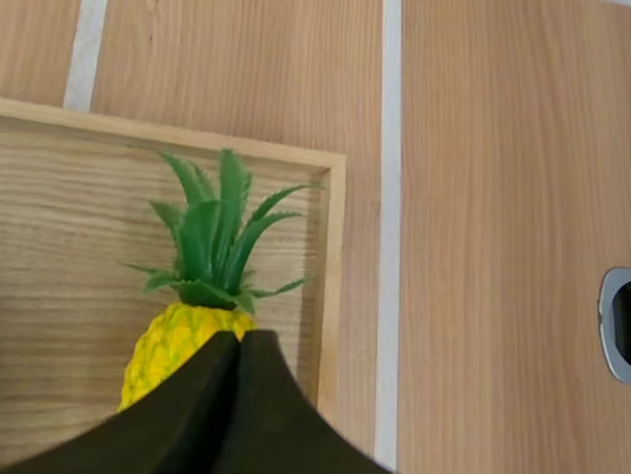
Prompt: Distance, pixel <361, 127> to pixel <353, 25>? Give it in inches.
Response: 2.5 inches

Prompt: Find the real distance, not the image one, between pixel <350, 237> and pixel <563, 209>. Give it in inches.
Response: 5.6 inches

Prompt: How far does the camera sit from pixel <353, 25>? Give it in inches.
Response: 12.1 inches

